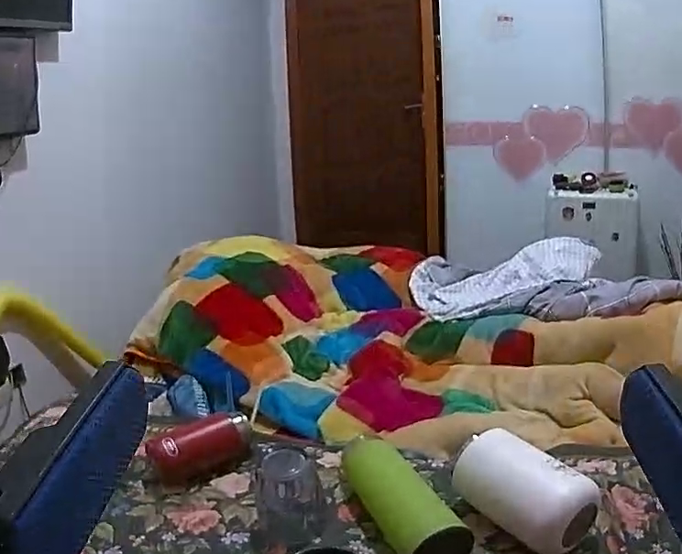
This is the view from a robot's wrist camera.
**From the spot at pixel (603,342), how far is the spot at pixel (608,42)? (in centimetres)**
164 centimeters

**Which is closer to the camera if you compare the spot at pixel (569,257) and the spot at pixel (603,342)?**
The spot at pixel (603,342)

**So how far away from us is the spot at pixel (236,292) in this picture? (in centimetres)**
114 centimeters

